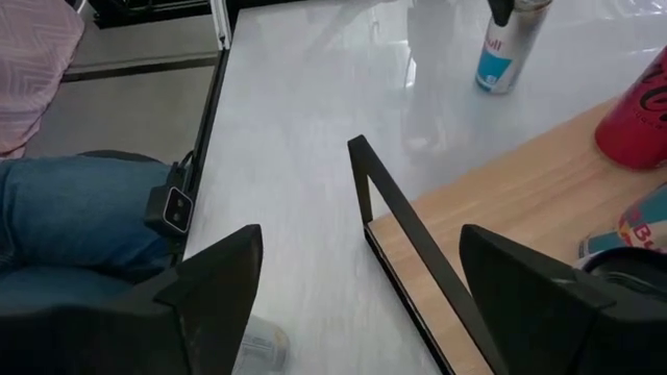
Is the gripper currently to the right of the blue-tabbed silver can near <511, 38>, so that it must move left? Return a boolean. false
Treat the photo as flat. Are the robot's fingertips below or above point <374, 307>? above
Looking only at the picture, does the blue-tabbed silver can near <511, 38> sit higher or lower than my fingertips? higher
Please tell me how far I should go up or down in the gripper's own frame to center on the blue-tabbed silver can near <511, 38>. 7.8 cm up
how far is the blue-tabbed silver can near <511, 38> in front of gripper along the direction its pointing 30.3 cm
